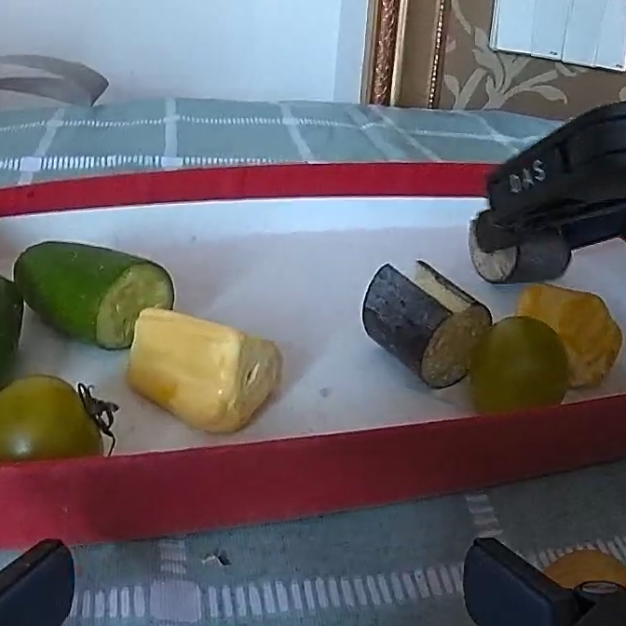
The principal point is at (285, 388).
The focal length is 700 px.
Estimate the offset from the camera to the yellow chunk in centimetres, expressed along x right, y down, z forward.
-1.9, -0.3, 20.4
